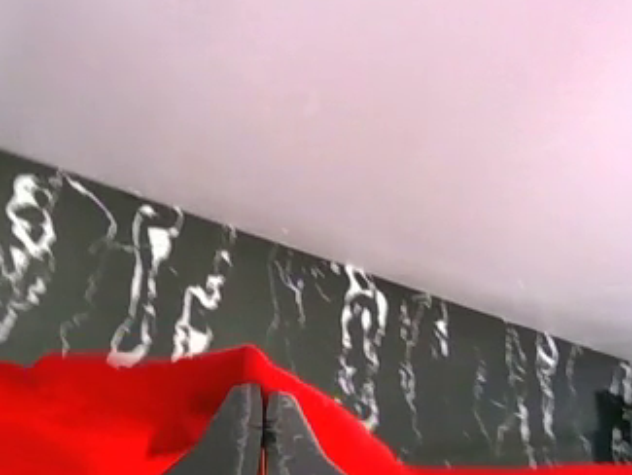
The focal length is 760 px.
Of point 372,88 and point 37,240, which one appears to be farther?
point 37,240

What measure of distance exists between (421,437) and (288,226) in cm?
18.2

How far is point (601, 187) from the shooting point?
0.418 metres

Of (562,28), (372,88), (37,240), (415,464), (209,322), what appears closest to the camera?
(562,28)

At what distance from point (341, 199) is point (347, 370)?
0.128 m

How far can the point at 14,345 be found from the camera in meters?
0.368

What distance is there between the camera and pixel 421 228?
1.560 ft

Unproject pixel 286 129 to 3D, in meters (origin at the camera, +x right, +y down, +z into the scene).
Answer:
(-0.014, -0.051, 0.372)

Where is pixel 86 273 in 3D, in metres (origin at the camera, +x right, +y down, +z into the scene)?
(-0.124, 0.020, 0.405)

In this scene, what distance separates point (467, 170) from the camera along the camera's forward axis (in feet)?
1.326

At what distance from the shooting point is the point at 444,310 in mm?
587

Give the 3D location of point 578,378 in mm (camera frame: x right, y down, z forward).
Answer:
(233, 126, 677)

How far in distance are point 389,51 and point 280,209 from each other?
0.162 m

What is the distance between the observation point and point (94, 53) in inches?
12.61

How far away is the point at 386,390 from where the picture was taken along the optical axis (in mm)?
523

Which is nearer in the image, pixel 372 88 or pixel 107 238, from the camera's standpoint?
pixel 372 88

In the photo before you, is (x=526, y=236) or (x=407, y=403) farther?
(x=407, y=403)

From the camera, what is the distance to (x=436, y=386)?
557 millimetres

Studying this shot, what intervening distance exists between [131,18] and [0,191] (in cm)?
14.1

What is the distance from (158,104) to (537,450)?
1.411 ft

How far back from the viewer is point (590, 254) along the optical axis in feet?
1.650

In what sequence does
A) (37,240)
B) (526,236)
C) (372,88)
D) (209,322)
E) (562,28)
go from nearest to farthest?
(562,28)
(372,88)
(37,240)
(209,322)
(526,236)

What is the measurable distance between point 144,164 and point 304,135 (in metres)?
0.092
